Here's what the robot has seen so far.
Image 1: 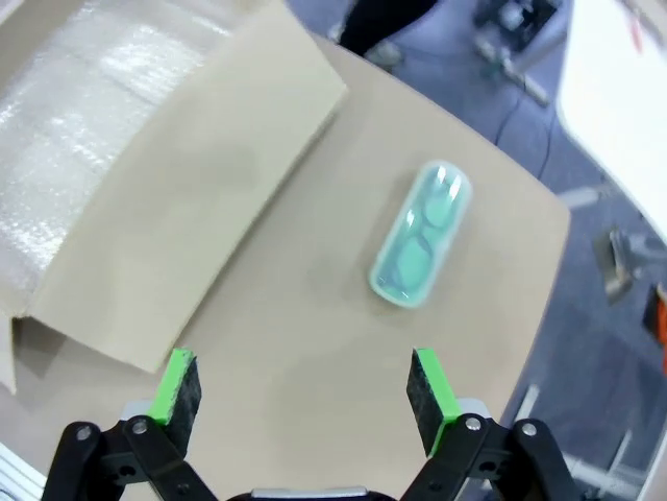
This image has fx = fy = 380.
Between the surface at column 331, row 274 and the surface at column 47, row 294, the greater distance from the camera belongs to the surface at column 331, row 274.
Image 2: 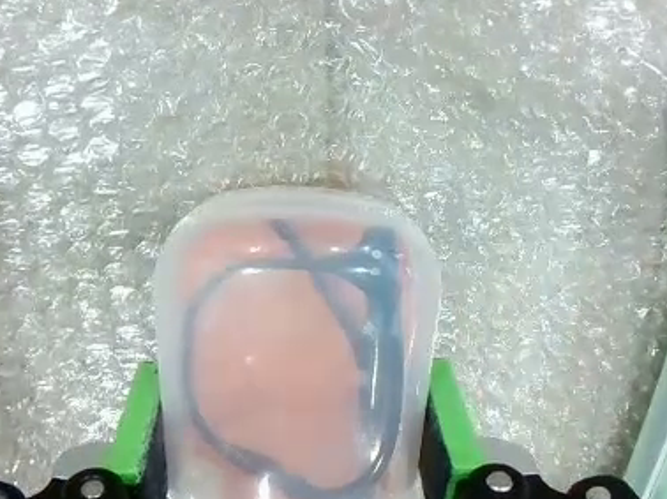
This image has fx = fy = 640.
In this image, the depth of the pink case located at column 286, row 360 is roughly 13 centimeters.
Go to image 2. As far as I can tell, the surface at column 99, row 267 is 15 centimeters from the camera.
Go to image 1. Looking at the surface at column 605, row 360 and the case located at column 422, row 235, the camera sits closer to the case located at column 422, row 235.
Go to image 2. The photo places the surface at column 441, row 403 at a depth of 13 centimeters.
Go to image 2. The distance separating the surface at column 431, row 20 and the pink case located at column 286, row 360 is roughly 8 centimeters.
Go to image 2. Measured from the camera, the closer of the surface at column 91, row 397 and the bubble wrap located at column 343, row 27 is the bubble wrap located at column 343, row 27.
